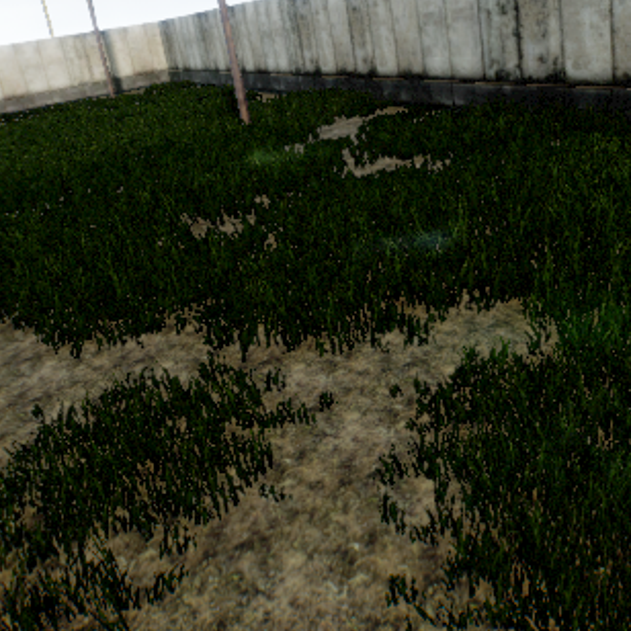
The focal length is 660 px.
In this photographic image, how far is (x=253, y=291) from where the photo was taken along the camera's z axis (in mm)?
7463

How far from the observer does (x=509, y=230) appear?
25.4ft

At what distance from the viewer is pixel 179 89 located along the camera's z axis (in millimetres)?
32691

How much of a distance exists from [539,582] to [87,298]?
20.5 ft

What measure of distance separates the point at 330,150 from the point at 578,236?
7954 millimetres

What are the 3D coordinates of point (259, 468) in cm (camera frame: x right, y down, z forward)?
(-40, 105, 505)

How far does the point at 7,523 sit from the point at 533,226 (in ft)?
20.6

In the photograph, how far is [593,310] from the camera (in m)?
6.13

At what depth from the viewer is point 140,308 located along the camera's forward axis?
767 cm

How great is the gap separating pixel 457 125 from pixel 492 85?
2296mm

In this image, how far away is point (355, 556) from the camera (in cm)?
430

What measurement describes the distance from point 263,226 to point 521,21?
776 cm

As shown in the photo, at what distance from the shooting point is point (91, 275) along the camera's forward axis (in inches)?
350

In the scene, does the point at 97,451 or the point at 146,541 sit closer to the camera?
the point at 146,541

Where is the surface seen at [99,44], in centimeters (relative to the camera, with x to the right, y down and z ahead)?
(-1160, -1455, 3342)

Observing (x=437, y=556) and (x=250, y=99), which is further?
(x=250, y=99)

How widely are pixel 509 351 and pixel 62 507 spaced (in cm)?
376

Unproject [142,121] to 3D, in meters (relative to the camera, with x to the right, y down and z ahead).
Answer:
(-5.68, -6.39, 20.89)

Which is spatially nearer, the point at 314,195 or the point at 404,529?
the point at 404,529

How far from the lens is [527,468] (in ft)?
13.6

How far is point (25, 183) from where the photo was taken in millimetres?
15649

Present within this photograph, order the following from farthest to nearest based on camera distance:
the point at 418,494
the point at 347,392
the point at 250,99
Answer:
the point at 250,99 → the point at 347,392 → the point at 418,494

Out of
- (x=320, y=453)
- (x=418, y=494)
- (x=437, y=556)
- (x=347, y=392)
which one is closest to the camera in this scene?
(x=437, y=556)
